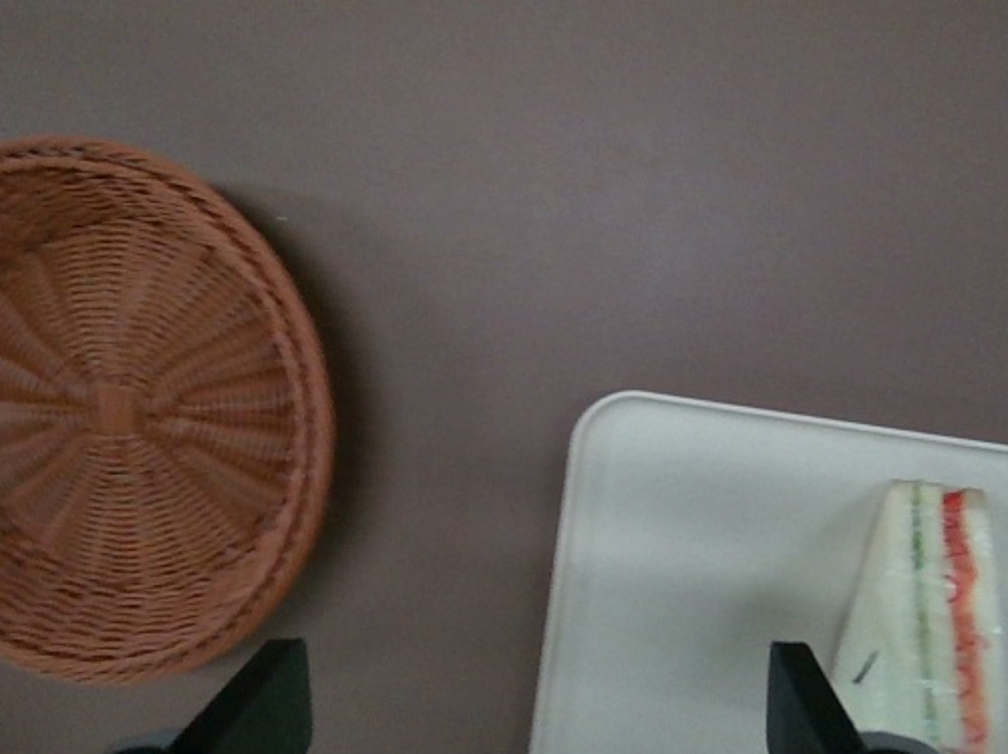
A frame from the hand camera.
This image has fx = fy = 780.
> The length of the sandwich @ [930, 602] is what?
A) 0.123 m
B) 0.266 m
A
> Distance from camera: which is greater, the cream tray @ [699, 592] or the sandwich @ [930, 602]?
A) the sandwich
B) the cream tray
B
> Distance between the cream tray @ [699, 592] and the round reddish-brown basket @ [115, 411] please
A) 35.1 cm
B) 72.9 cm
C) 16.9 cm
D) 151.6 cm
A
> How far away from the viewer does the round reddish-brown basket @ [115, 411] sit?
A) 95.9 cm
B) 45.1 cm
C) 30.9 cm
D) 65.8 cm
B
